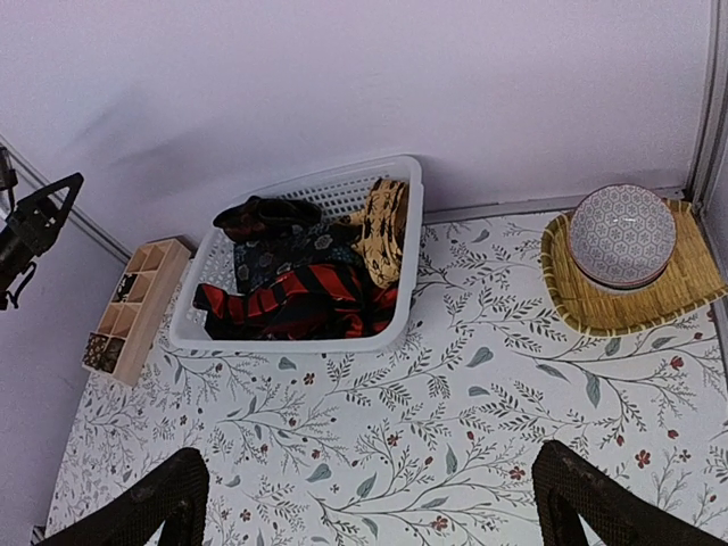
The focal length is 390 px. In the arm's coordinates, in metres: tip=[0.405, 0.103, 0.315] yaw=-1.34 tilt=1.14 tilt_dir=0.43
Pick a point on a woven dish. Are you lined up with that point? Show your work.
Woven dish: pixel (691, 283)
Going straight down, the gripper lands at: (498, 500)
Offset right in the image ~ 0.256 m
Offset up in the image ~ 0.162 m
Image right, in the arm's axes = (cos(yaw), sin(yaw)) = (cos(-1.34), sin(-1.34)) = (0.229, -0.973)
Image up, in the arm's axes = (-sin(yaw), cos(yaw)) = (0.973, 0.229)
Move = offset right * image right + offset up * image up = 0.256 * (0.229, -0.973) + 0.162 * (0.973, 0.229) = (0.216, -0.212) m
New position = tip + move = (0.405, 0.103) + (0.216, -0.212) = (0.621, -0.109) m
Distance to move = sqrt(0.216**2 + (-0.212)**2) = 0.303 m
Lined up (within 0.02 m)? 0.303 >= 0.02, so no
